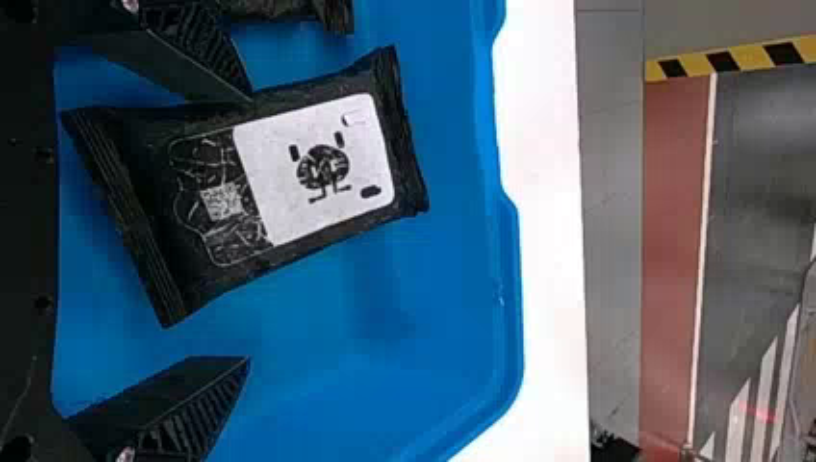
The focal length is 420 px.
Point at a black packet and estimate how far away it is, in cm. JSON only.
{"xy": [241, 185], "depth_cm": 17.7}
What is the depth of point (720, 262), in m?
3.086
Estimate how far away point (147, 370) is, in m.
0.190
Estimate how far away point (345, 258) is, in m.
0.250
